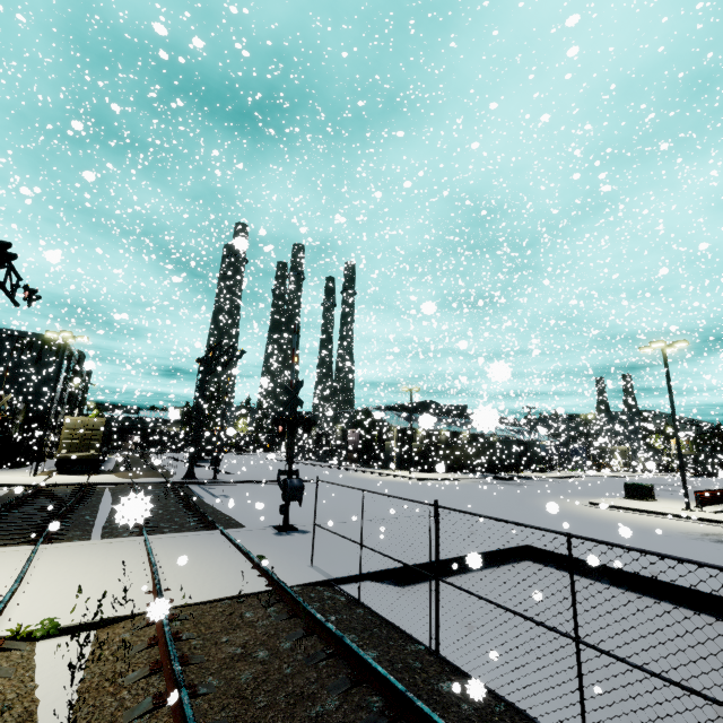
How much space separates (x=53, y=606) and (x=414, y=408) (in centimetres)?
5090

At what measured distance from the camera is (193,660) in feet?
15.6

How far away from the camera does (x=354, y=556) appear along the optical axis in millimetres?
9531

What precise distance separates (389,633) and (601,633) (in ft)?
14.4

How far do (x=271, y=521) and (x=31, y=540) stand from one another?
7.35 metres

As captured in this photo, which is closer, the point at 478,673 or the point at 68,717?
the point at 68,717

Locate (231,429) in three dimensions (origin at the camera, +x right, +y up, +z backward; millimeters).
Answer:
(-2308, -1209, -6395)

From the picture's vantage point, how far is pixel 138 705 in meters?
3.94

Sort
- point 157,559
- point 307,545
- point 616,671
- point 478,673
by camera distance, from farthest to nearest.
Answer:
point 307,545
point 157,559
point 616,671
point 478,673

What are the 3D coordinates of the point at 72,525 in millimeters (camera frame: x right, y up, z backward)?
(-9743, -5549, -12203)

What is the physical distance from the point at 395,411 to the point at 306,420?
41.4 m

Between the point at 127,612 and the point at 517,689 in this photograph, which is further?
the point at 127,612

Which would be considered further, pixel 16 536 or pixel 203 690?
pixel 16 536

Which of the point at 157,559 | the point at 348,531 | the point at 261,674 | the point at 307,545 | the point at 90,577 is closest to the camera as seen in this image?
the point at 261,674

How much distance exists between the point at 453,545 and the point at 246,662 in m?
7.83

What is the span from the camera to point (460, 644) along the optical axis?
5.71 meters

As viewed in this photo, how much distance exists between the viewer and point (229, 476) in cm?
2981

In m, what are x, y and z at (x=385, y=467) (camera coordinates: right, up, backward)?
(3.40, -14.76, -50.53)

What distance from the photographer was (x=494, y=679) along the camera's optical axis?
4.49 meters

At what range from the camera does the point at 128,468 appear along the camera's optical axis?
104ft

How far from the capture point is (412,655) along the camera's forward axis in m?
5.19

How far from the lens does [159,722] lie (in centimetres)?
371

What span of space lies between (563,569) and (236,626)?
9.56 meters
